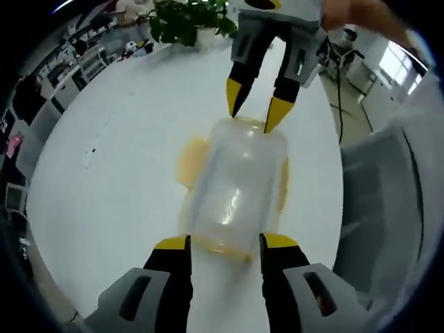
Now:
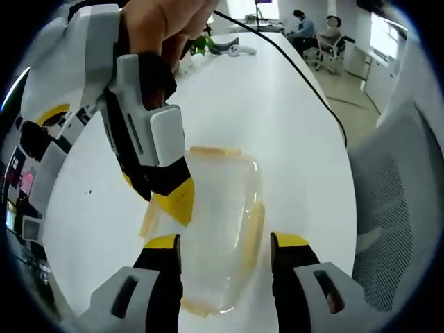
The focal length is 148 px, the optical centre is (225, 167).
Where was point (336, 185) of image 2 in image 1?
[330, 170]
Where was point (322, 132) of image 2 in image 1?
[324, 128]
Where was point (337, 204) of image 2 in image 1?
[330, 183]
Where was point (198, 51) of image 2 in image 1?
[220, 32]
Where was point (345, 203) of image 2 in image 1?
[336, 185]
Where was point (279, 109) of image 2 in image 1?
hidden
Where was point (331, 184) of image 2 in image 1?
[327, 168]
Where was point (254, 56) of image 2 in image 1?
[271, 49]
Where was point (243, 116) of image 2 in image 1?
[262, 100]
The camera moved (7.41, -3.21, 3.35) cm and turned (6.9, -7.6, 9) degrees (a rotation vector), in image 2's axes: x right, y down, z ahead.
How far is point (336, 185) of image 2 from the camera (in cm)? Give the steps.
Match in image 1: (330, 170)
Lens distortion: too large to triangulate
Depth ~ 18.8 cm
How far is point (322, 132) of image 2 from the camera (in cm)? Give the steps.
Match in image 1: (324, 128)
Lens distortion: too large to triangulate
Depth ~ 24.6 cm
